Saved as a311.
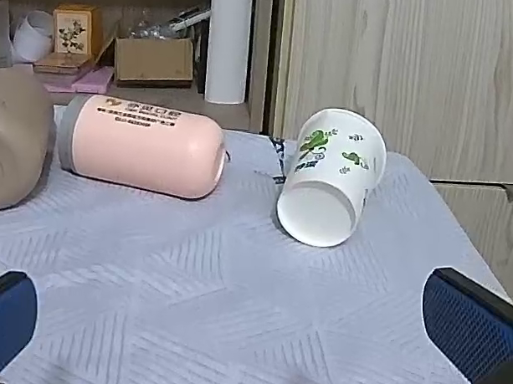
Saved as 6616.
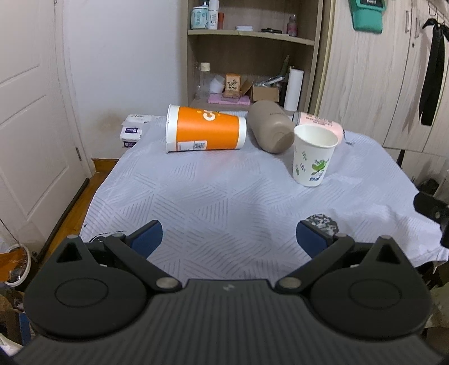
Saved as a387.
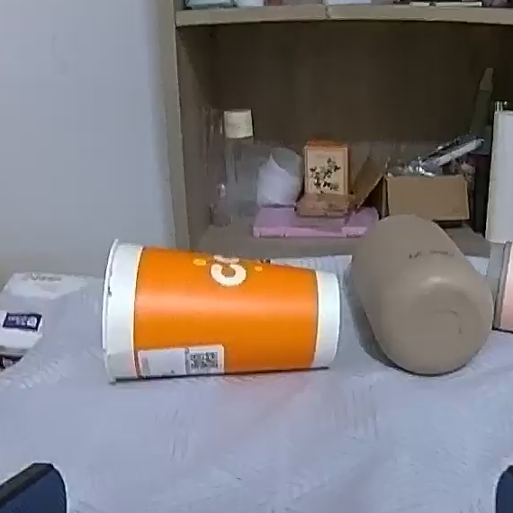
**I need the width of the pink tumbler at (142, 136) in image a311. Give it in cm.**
About 6 centimeters

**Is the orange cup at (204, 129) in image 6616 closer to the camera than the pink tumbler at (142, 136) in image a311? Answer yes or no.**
Yes

